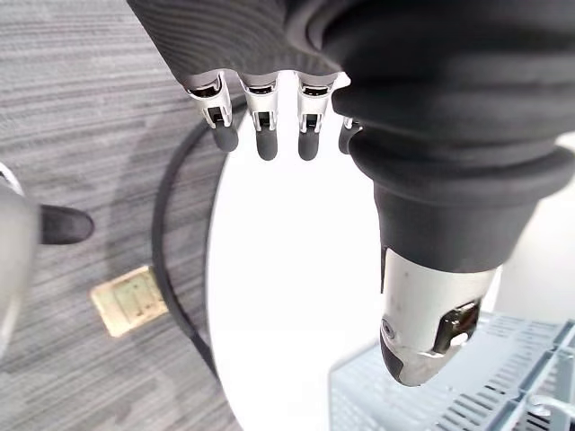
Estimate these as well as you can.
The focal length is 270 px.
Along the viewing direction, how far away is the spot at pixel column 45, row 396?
19.1 in.
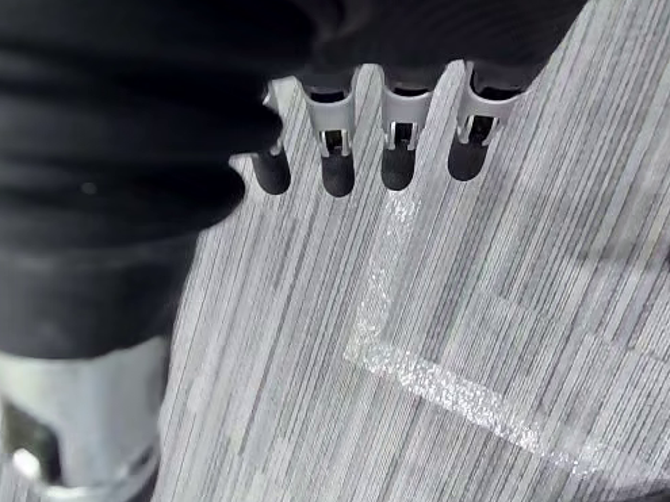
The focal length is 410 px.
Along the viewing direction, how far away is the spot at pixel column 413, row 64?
3.3 in.
